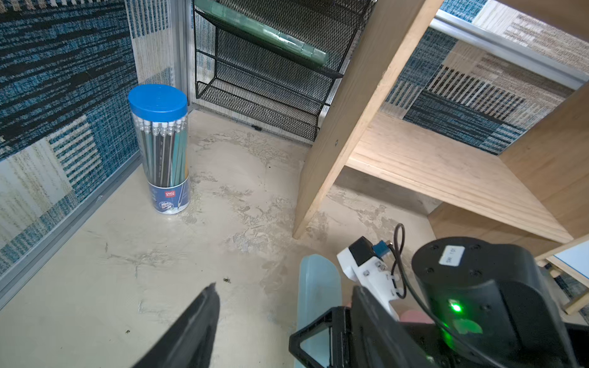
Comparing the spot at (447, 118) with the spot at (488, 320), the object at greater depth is the spot at (447, 118).
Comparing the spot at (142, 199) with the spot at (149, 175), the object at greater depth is the spot at (142, 199).
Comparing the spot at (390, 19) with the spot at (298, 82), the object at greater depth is the spot at (298, 82).
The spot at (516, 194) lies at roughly 0.374 m from the camera.
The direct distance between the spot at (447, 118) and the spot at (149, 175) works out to 0.736 m.
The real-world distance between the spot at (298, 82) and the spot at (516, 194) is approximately 0.501 m.
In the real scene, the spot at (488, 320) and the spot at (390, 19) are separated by 0.285 m, point to point.
